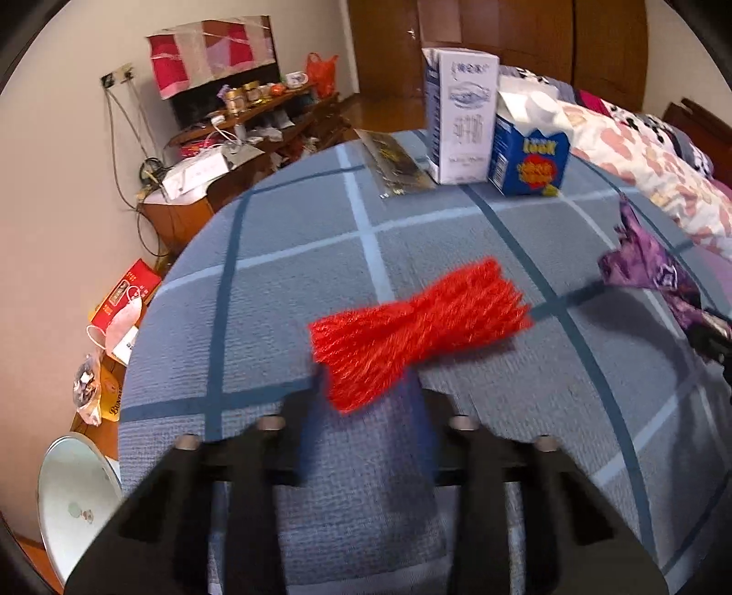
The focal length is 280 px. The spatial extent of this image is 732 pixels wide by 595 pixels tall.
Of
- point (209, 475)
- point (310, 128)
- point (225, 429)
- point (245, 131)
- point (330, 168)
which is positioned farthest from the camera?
point (310, 128)

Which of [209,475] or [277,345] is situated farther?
[277,345]

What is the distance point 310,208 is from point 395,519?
23.2 cm

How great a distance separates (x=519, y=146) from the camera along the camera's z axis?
19.3 centimetres

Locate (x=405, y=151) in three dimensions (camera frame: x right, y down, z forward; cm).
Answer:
(4.3, -16.7, 28.2)

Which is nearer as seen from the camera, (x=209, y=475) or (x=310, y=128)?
(x=209, y=475)

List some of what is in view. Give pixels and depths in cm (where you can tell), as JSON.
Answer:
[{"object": "blue checked tablecloth", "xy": [284, 256], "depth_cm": 20.0}, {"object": "white milk carton", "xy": [460, 119], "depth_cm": 19.5}, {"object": "raised lid", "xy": [78, 499]}, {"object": "blue carton", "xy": [531, 156], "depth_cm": 20.0}, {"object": "wrapper", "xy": [641, 266]}, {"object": "flat gold-black packet", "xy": [394, 165], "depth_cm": 25.2}]

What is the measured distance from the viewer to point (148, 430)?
0.118m

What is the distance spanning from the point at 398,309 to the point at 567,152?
0.237 metres

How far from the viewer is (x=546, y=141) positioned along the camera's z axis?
186 mm

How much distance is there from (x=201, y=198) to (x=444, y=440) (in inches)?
41.29

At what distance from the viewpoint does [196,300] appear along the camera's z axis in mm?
179

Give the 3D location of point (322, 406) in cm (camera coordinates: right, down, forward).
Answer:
(-2.2, 5.2, 13.2)

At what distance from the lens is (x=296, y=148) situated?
137.9cm

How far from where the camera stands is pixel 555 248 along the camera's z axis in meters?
0.184

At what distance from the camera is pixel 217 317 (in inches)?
6.61

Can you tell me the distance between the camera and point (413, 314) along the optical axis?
136 mm

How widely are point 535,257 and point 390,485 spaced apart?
176mm
